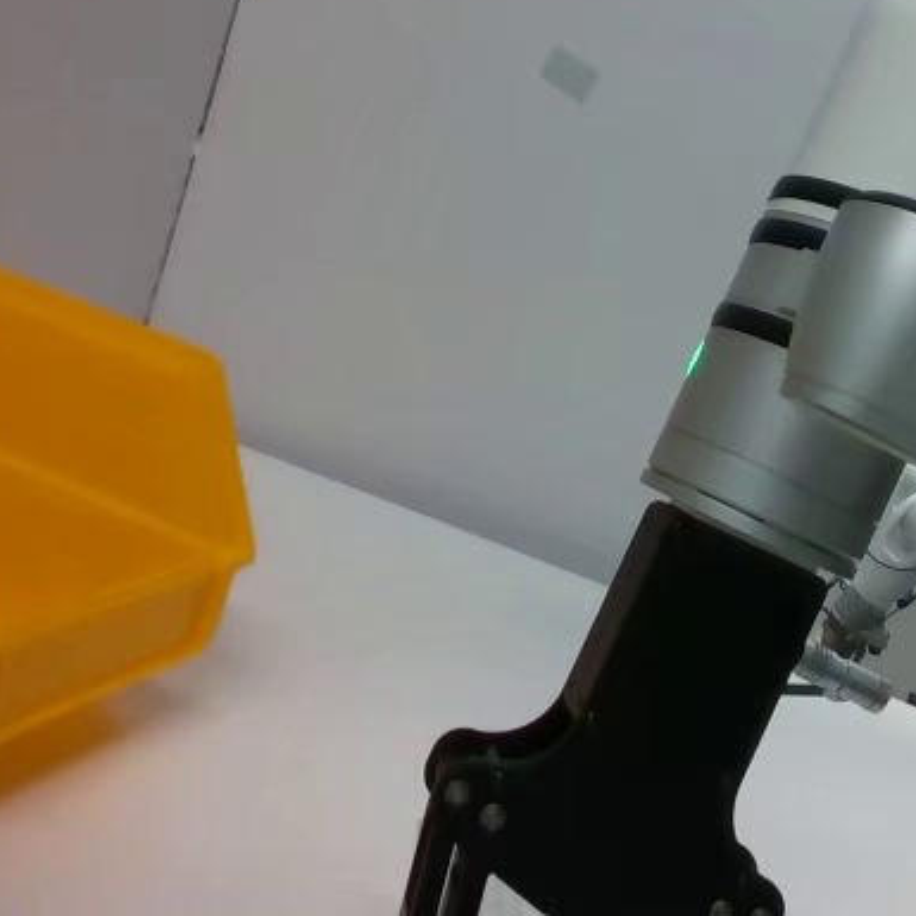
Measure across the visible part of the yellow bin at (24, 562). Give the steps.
Real size ≈ 16.4 cm
Edges: (57, 291), (57, 767)
Size in pixels = 767 − 291 = 476 px
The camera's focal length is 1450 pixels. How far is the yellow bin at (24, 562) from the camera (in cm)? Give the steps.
Distance from the camera = focal length × real size / size in pixels = 1450 × 16.4 / 476 = 50.0 cm
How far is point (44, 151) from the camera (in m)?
0.713
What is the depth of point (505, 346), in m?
0.841
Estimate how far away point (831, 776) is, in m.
0.642
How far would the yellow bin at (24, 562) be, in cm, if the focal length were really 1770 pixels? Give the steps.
Distance from the camera = focal length × real size / size in pixels = 1770 × 16.4 / 476 = 61.0 cm
